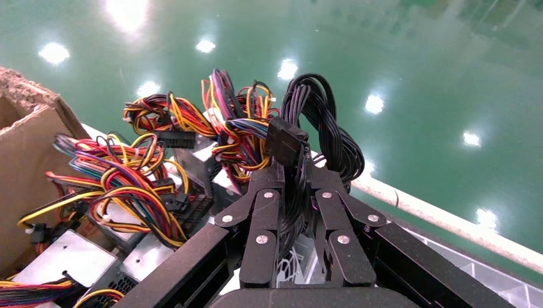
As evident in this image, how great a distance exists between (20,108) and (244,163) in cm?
28.7

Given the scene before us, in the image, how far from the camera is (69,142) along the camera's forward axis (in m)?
0.28

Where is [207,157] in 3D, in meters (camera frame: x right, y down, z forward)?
(-0.079, 0.001, 0.332)

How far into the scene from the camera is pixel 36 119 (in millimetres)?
297

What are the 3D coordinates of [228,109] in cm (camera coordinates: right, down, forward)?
(-4.7, -5.0, 29.4)

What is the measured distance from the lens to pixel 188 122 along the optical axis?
32.9 centimetres

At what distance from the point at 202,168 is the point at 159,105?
9.2 centimetres

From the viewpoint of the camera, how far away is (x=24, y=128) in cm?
28.8

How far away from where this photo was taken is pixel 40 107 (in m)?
0.30

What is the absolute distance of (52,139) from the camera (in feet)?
1.06

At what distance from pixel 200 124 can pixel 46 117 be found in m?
0.17

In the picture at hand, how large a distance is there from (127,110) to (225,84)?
139 millimetres

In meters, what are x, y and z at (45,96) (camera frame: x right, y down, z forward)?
(-0.258, -0.068, 0.312)

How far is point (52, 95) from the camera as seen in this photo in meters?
0.32

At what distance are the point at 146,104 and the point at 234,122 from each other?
0.472 feet

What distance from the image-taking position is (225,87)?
1.014 ft

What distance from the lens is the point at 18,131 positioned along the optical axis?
284 mm

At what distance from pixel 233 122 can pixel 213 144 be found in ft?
0.33
